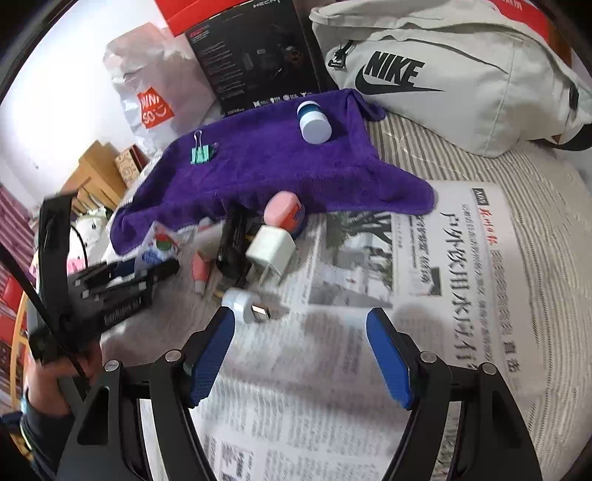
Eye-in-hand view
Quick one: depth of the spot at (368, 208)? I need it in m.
about 0.19 m
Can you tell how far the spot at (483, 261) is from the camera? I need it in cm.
about 13 cm
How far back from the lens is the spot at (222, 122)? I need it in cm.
about 33 cm
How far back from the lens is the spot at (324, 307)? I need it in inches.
about 6 in
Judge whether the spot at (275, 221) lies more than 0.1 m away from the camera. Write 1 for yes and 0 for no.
1
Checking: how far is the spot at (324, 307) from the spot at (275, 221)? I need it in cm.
about 7 cm
